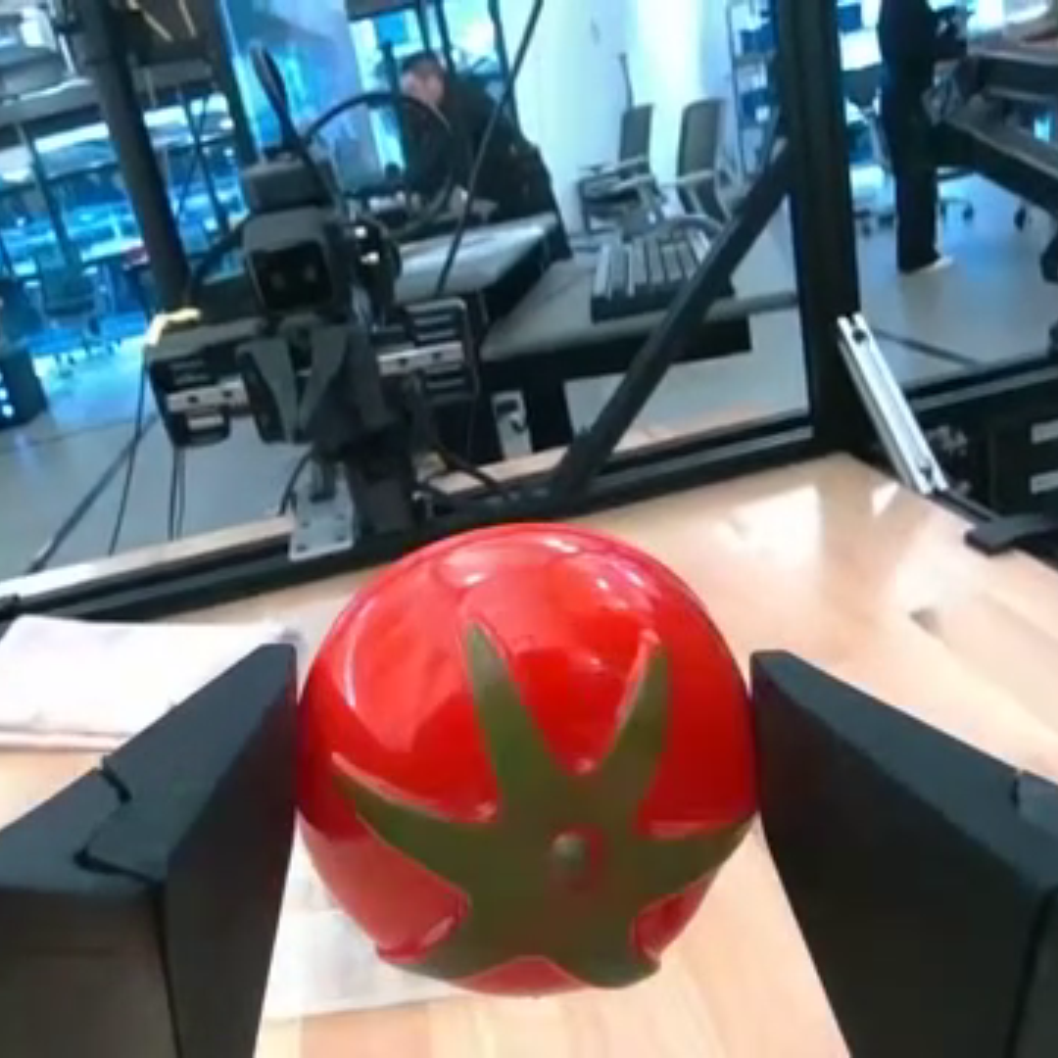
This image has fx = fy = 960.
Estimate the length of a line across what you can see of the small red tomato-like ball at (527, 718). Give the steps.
Physical size ≈ 5.0 cm
Edge pixels: (527, 524), (527, 991)
Size in the image = 991 - 524 = 467 px
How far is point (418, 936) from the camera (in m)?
0.098
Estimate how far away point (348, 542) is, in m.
0.746
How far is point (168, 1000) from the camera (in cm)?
6.2
